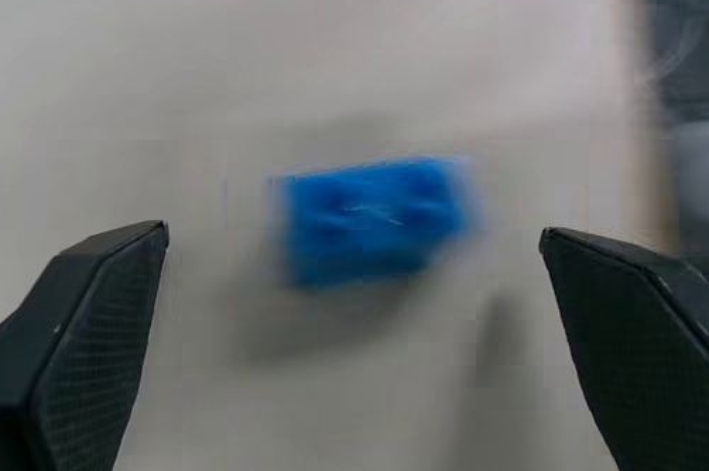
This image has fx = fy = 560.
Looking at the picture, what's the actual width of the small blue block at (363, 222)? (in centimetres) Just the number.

3.2

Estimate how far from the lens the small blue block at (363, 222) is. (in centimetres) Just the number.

9.9

